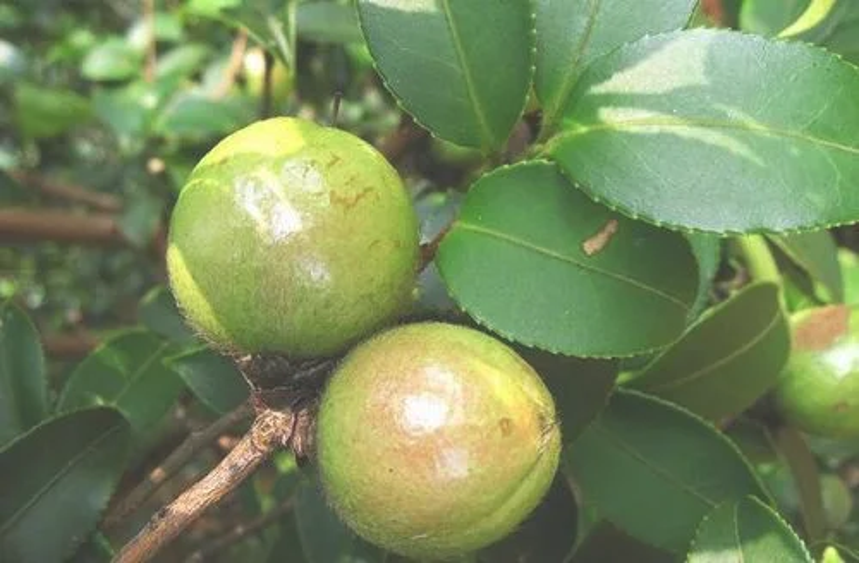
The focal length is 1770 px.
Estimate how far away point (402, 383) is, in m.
0.25
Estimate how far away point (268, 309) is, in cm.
26.2
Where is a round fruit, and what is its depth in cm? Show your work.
Location: (292, 241)
Edges: (167, 263), (416, 218)
Span in the image = sqrt((416 - 167)**2 + (263 - 218)**2) = 253 px
Real span ~ 3.8 cm
Depth = focal length * real span / span in the image = 1770 * 3.8 / 253 = 26.6 cm
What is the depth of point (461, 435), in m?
0.25
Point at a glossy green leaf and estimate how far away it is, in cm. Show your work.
Location: (564, 268)
Edges: (454, 227), (688, 313)
Span in the image = sqrt((688 - 454)**2 + (313 - 227)**2) = 249 px
Real span ~ 3.9 cm
Depth = focal length * real span / span in the image = 1770 * 3.9 / 249 = 27.7 cm
